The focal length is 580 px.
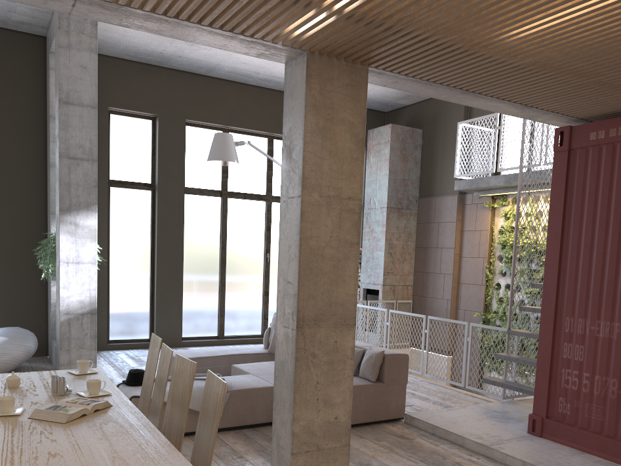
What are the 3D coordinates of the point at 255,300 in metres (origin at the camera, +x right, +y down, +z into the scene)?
(-1.15, 1.40, 11.93)

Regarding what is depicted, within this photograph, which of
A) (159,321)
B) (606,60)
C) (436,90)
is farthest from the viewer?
(159,321)

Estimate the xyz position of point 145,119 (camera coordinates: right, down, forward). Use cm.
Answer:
(-300, -203, 1092)

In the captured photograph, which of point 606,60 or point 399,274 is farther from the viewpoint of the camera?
point 399,274

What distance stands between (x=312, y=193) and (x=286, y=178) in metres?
0.28

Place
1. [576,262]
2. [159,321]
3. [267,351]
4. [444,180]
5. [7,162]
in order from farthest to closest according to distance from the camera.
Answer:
[444,180] → [159,321] → [7,162] → [267,351] → [576,262]

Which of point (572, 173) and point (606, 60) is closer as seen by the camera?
point (606, 60)

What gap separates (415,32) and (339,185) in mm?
1128

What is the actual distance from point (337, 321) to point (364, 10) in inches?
82.1

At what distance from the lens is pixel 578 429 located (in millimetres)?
5278

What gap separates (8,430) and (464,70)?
3859 millimetres

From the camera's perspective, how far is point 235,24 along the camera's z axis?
3803 mm

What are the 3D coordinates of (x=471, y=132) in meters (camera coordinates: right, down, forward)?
(2.83, -1.73, 10.42)

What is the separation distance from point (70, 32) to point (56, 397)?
619 cm

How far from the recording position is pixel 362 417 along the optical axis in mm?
6084

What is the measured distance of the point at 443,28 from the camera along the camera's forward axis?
3710 millimetres

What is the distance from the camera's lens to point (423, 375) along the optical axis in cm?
1163

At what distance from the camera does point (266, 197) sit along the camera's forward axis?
12023mm

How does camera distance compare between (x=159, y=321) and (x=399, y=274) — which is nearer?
(x=159, y=321)

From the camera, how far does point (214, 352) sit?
7.93m

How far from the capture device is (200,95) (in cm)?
1124

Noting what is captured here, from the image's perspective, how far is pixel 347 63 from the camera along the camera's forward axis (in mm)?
4371

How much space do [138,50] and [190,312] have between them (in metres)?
4.71
